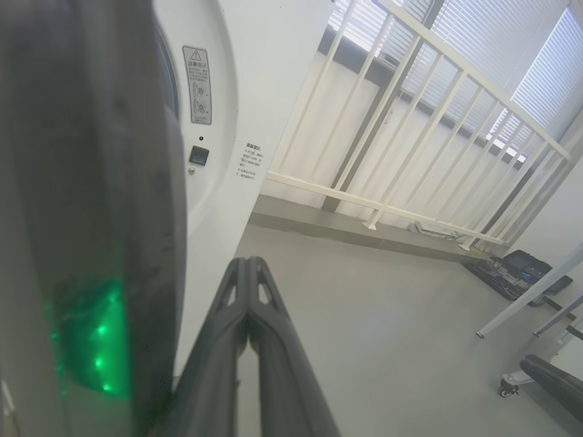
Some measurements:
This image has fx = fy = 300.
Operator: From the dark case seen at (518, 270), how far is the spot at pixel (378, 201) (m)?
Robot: Around 1.13 m
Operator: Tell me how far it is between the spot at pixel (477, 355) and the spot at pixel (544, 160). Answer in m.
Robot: Around 1.41 m
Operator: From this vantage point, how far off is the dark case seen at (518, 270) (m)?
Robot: Around 2.04 m
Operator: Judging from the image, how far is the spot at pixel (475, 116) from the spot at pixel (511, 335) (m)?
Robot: Around 1.02 m
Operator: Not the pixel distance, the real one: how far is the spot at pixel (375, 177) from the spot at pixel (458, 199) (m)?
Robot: Around 0.62 m
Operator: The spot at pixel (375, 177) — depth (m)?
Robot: Around 1.55 m
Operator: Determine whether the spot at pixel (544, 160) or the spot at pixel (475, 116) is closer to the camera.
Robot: The spot at pixel (475, 116)
